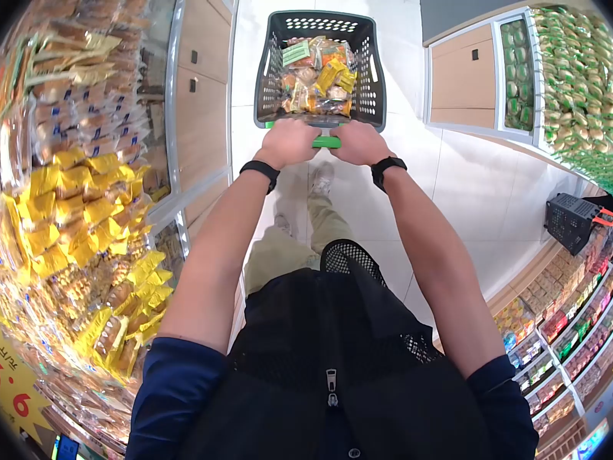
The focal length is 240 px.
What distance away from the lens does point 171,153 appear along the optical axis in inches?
23.74

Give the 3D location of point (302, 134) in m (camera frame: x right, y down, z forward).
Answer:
(-0.008, -0.171, 0.398)

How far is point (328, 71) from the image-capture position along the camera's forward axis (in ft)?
2.595

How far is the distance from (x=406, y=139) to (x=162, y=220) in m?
1.239

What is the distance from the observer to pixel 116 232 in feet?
1.149

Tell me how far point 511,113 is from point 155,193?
113.4 centimetres

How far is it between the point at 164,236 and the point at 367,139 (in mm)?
608

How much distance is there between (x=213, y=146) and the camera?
0.908 m

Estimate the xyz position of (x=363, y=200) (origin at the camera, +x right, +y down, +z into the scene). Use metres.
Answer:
(0.285, -0.144, 1.148)

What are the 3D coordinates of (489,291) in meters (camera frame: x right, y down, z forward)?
(1.623, 0.556, 1.573)

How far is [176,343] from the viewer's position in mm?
175

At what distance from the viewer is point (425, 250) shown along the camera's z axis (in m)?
0.285

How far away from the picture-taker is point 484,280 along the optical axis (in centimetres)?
150.7

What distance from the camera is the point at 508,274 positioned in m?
1.507

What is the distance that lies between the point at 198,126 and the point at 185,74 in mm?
227

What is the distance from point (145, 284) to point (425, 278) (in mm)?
583

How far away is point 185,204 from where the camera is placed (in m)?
0.710

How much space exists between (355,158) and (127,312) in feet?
1.940
